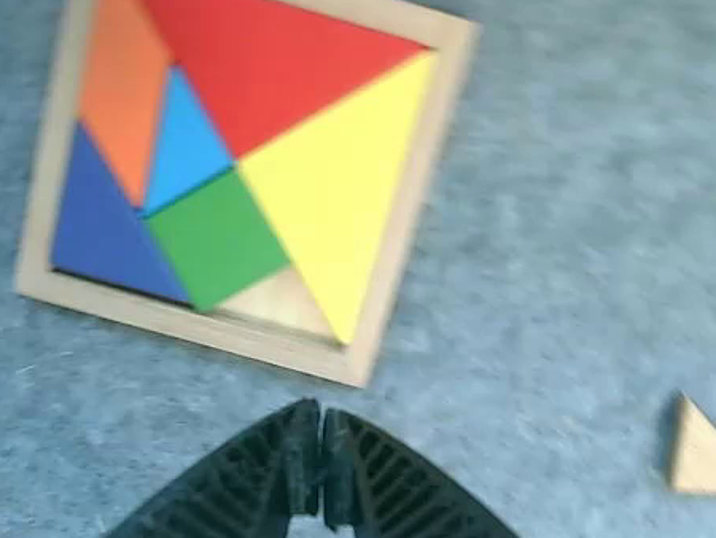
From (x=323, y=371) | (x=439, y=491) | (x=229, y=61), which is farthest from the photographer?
(x=323, y=371)

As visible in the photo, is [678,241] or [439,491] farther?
[678,241]

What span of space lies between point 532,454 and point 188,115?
162 millimetres

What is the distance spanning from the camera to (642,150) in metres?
0.228

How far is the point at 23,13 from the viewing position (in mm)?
230

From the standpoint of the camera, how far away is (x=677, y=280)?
9.28 inches

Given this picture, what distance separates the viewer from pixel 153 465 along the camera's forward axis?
10.16 inches

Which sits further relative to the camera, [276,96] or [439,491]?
[276,96]

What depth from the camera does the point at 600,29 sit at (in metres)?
0.222

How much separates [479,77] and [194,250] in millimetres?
106

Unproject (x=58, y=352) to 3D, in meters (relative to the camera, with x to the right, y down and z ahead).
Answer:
(-0.104, 0.029, 0.252)

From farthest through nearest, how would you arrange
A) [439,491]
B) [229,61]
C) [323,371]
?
1. [323,371]
2. [229,61]
3. [439,491]

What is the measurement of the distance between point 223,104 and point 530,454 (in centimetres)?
15.7

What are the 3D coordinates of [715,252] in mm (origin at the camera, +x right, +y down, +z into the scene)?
(117, -5, 233)

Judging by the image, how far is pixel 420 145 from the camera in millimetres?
223

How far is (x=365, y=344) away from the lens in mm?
238

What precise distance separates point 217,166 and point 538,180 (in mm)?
103

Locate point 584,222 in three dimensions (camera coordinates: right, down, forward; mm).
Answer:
(74, -15, 234)

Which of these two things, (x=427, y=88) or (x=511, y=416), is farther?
(x=511, y=416)

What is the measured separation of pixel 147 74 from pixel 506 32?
0.364 feet

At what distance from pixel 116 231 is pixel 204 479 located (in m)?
0.148

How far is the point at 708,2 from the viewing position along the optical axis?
0.719ft

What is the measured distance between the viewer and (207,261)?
23.3 cm
